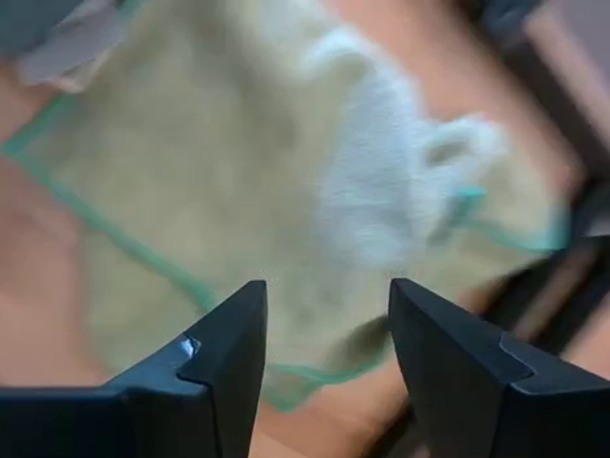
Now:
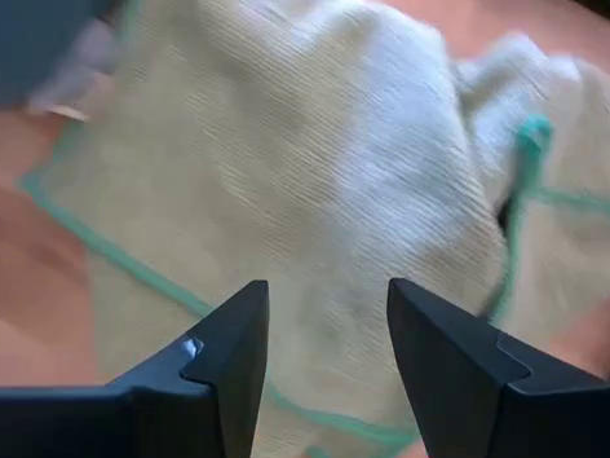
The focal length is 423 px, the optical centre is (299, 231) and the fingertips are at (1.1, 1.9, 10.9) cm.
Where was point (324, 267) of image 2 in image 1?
[304, 263]
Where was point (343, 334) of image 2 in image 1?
[313, 315]
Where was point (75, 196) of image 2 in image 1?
[68, 169]
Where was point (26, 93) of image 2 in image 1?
[17, 57]
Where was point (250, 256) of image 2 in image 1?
[239, 245]
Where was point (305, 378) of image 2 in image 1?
[278, 344]
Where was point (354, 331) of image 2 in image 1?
[322, 313]
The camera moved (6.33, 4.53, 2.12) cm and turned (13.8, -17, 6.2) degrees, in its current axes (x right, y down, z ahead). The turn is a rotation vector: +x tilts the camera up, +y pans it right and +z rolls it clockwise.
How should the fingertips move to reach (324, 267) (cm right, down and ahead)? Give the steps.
Match in image 1: (304, 263)
Lens distortion: small
Without the rotation = (304, 263) rotated by (-13.8, 17, -6.2) degrees = (448, 366)
Shift in x = 448 − 324 = 124 px
Pixels from centre = 448 − 299 = 149 px
Depth = (focal length × move right − pixels from centre × move ahead) ÷ shift = (423 × 6.33 − 149 × 2.12) ÷ 124 = (2677.59 − 315.88) ÷ 124 = 2361.71 ÷ 124 = 19.0 cm
Right of the camera = (x − centre x) × depth ÷ focal length = (324 − 299) × 19.0 ÷ 423 = 1.1 cm
Down from the camera = (y − centre y) × depth ÷ focal length = (267 − 231) × 19.0 ÷ 423 = 1.6 cm
From the fingertips = (right, down, depth) − fingertips = (1.1, 1.6, 19.0) − (1.1, 1.9, 10.9) = (0.0, -0.3, 8.1) cm
Between the fingers? no
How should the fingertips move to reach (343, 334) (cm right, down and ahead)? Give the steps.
Match in image 1: (313, 315)
Lens distortion: small
Without the rotation = (313, 315) rotated by (-13.8, 17, -6.2) degrees = (468, 429)
Shift in x = 468 − 343 = 125 px
Pixels from centre = 468 − 299 = 169 px
Depth = (focal length × move right − pixels from centre × move ahead) ÷ shift = (423 × 6.33 − 169 × 2.12) ÷ 125 = (2677.59 − 358.28) ÷ 125 = 2319.31 ÷ 125 = 18.6 cm
Right of the camera = (x − centre x) × depth ÷ focal length = (343 − 299) × 18.6 ÷ 423 = 1.9 cm
Down from the camera = (y − centre y) × depth ÷ focal length = (334 − 231) × 18.6 ÷ 423 = 4.5 cm
From the fingertips = (right, down, depth) − fingertips = (1.9, 4.5, 18.6) − (1.1, 1.9, 10.9) = (0.8, 2.6, 7.7) cm
Between the fingers? no
